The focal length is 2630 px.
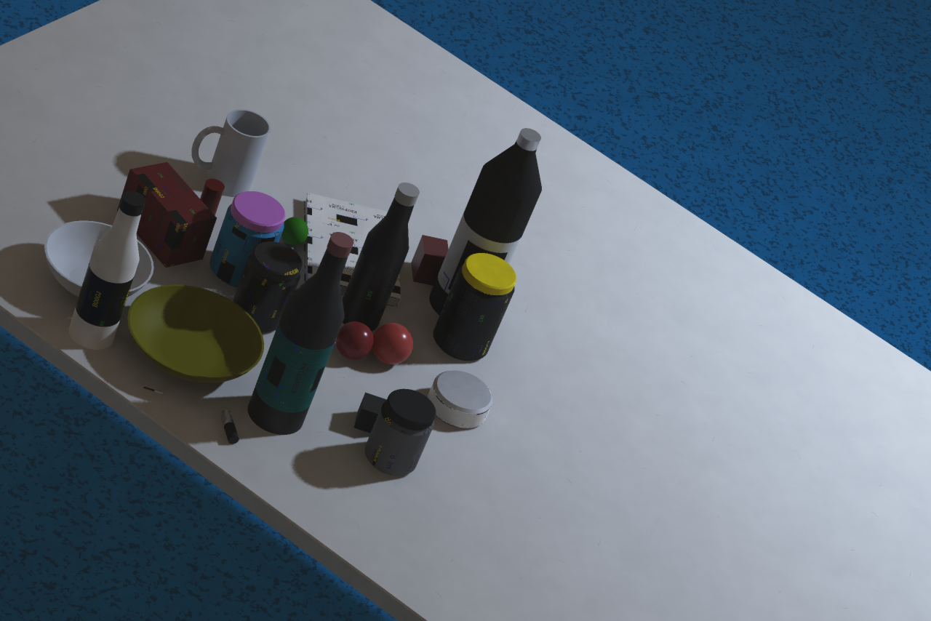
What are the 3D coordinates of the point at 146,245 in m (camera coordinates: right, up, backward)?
(-0.440, 0.090, -3.633)

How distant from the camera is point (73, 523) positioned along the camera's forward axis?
14.553ft

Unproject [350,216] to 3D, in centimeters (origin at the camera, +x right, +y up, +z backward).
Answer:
(-16.7, 13.6, -381.5)

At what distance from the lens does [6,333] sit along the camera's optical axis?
15.581 feet

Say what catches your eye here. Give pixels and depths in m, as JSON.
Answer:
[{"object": "jar", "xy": [268, 283], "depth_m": 3.513}, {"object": "bottle", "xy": [380, 262], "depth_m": 3.569}]

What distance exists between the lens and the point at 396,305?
3.713 m

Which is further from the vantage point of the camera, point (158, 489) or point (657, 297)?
point (158, 489)

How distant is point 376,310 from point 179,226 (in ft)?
0.964

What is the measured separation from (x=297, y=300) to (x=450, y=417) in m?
0.332

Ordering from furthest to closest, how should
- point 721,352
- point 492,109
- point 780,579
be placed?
point 492,109 > point 721,352 > point 780,579

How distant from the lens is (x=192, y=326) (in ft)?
11.564

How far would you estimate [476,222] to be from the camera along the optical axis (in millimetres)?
3633

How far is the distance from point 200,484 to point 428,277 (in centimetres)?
100.1

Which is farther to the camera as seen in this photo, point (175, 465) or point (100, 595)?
point (175, 465)

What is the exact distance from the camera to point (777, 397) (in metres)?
3.845

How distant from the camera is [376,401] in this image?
3483mm

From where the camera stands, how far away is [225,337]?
11.559ft

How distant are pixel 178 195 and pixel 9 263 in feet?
0.841
